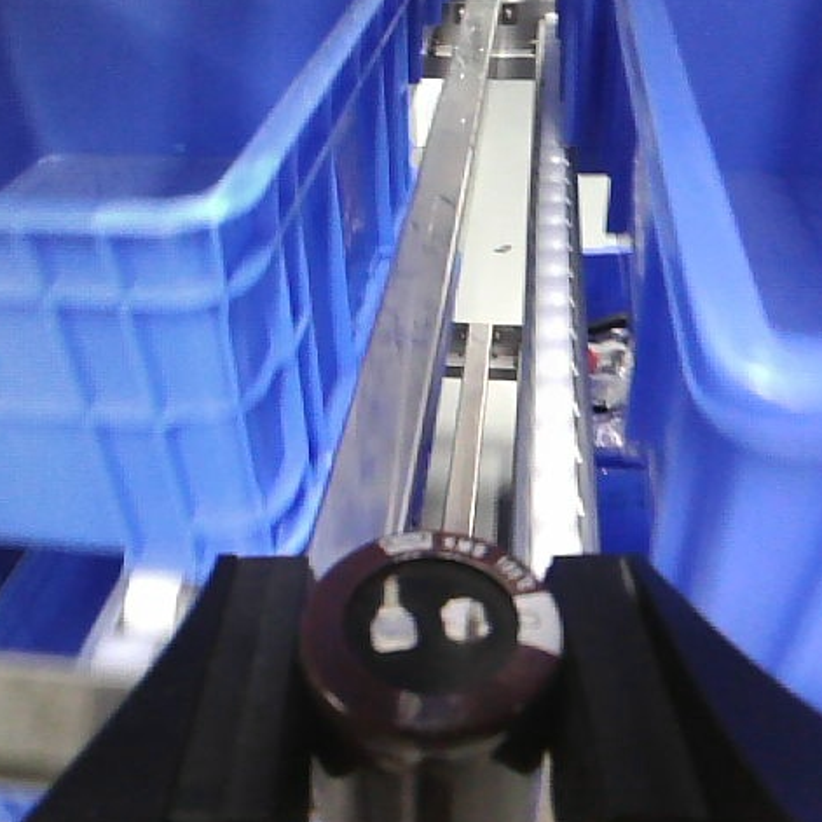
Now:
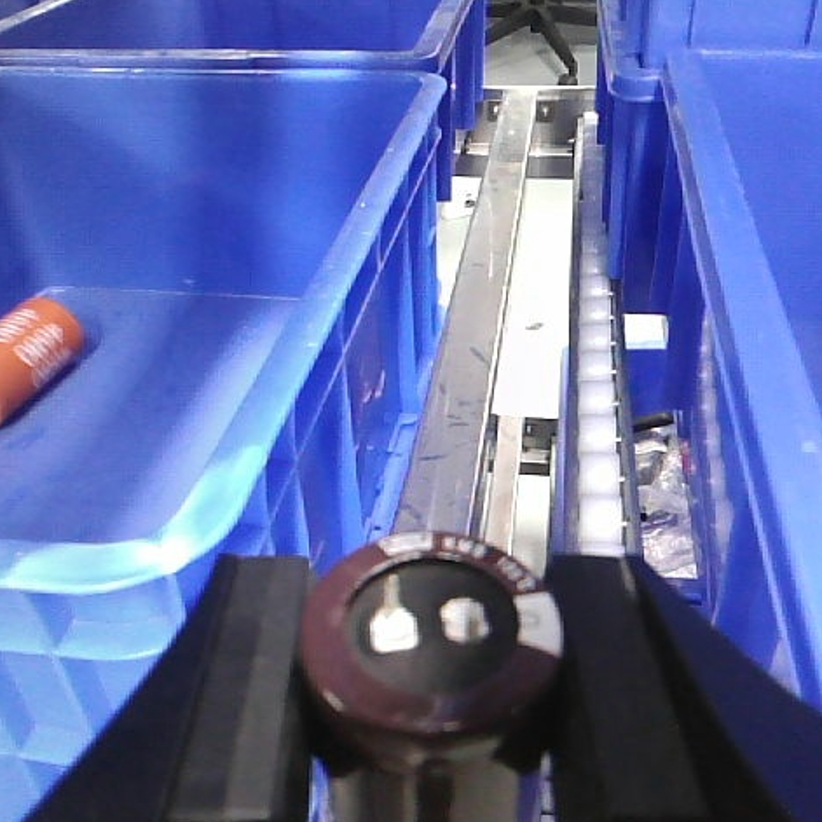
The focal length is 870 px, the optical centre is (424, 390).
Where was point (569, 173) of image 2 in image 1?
[531, 74]
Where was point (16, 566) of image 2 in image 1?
[96, 218]
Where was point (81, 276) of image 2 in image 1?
[77, 142]
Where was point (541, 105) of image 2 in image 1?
[505, 7]
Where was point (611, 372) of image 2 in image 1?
[565, 219]
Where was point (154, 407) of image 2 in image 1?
hidden
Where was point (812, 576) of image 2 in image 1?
[683, 214]
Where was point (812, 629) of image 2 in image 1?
[679, 239]
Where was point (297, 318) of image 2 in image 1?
[293, 91]
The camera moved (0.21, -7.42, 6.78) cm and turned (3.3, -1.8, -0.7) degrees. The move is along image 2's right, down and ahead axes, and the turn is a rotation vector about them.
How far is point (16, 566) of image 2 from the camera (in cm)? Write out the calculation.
Match in image 1: (96, 218)
Lens distortion: small
Without the rotation = (96, 218) rotated by (-3.3, 1.8, 0.7) degrees = (132, 267)
Parallax in y = 267 - 566 = -299 px
Pixels from centre = 267 - 390 = -123 px
Depth = (focal length * move down - pixels from centre * move ahead) / parallax = (870 * (-7.42) - (-123) * 6.78) / (-299) = (-6455.4 - (-833.94)) / (-299) = -5621.46 / (-299) = 18.8 cm
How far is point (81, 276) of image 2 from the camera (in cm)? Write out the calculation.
Match in image 1: (77, 142)
Lens distortion: small
Without the rotation = (77, 142) rotated by (-3.3, 1.8, 0.7) degrees = (116, 194)
Parallax in y = 194 - 276 = -82 px
Pixels from centre = 194 - 390 = -196 px
Depth = (focal length * move down - pixels from centre * move ahead) / parallax = (870 * (-7.42) - (-196) * 6.78) / (-82) = (-6455.4 - (-1328.88)) / (-82) = -5126.52 / (-82) = 62.5 cm
